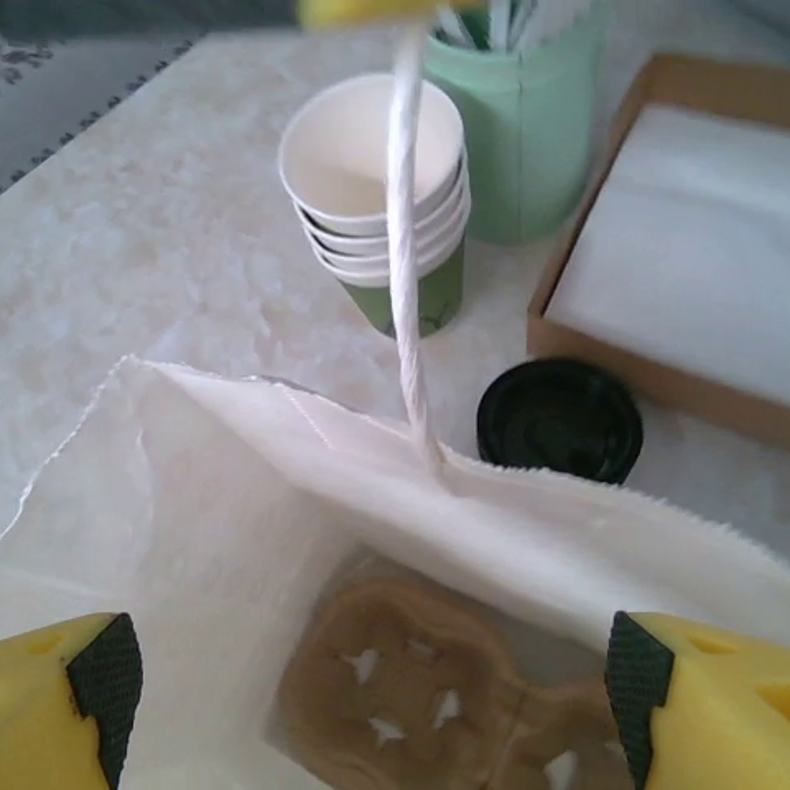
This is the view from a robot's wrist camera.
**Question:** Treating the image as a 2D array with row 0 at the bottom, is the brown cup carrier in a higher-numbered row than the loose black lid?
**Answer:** no

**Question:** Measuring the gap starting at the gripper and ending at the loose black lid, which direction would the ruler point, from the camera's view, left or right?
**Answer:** right

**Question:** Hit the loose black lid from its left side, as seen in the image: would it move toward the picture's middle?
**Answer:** no

